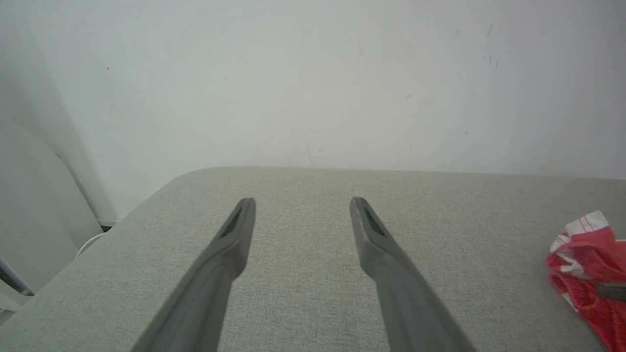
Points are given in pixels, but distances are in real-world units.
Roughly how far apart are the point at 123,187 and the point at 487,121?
3.705 feet

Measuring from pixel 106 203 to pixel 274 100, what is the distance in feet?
2.541

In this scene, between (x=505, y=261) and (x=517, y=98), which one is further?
(x=517, y=98)

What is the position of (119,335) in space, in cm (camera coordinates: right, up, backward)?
(-17.8, -13.8, -21.4)

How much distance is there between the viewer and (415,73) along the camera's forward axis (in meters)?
0.541

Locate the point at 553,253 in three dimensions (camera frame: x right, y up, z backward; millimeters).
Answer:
(242, -66, -230)

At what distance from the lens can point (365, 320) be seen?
0.210 meters

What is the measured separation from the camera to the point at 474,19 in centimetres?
47.5

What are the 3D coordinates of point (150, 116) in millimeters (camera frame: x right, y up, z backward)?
(-461, 203, -679)

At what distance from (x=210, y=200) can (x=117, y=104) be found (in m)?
0.542

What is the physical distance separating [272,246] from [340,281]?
93 mm

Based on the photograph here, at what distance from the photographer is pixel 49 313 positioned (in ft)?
0.793

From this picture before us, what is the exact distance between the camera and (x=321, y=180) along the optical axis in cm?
44.9

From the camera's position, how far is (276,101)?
2.019 feet

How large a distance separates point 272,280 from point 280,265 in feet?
0.063

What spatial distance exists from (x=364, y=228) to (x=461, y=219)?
295mm

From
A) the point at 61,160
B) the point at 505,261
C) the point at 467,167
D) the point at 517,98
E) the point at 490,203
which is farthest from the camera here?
the point at 61,160

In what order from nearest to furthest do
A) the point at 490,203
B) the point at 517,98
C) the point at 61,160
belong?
1. the point at 490,203
2. the point at 517,98
3. the point at 61,160

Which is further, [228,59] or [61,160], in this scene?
[61,160]

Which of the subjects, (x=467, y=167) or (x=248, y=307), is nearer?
(x=248, y=307)

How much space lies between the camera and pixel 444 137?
60.3 centimetres

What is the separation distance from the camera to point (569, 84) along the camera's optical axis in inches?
19.92

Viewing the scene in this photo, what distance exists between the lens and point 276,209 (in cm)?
36.1
